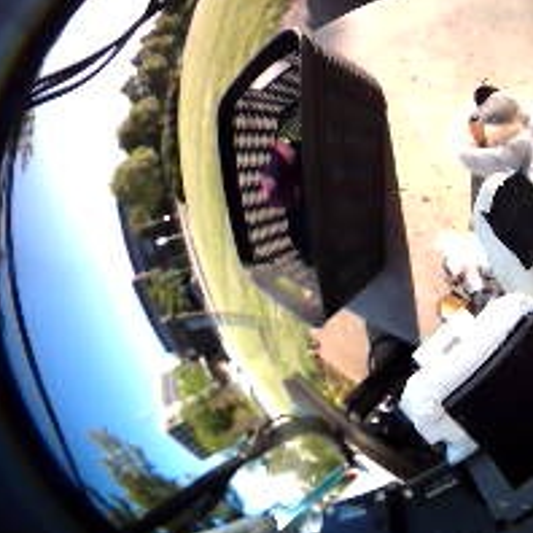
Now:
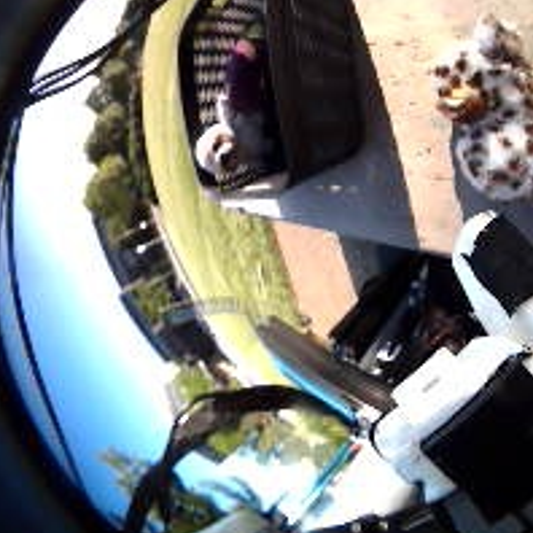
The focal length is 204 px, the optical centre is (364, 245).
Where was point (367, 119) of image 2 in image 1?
[388, 241]
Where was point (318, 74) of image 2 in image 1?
[351, 229]
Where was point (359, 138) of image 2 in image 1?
[379, 263]
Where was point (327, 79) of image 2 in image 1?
[358, 229]
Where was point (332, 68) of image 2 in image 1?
[363, 214]
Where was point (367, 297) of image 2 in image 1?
[374, 371]
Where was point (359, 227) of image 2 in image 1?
[374, 315]
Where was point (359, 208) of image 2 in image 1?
[375, 304]
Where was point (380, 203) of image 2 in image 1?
[393, 307]
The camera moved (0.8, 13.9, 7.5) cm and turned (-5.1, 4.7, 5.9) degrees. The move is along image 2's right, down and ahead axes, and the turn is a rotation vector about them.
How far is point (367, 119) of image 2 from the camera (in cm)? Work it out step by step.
Match in image 1: (388, 241)
Lens distortion: too large to triangulate
Depth: about 24.6 cm
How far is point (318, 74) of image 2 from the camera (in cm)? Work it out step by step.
Match in image 1: (351, 229)
Lens distortion: too large to triangulate
Depth: about 16.9 cm
